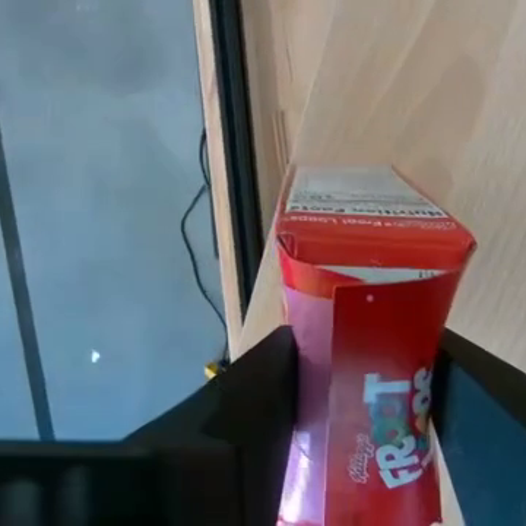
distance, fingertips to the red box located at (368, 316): 3.2 cm
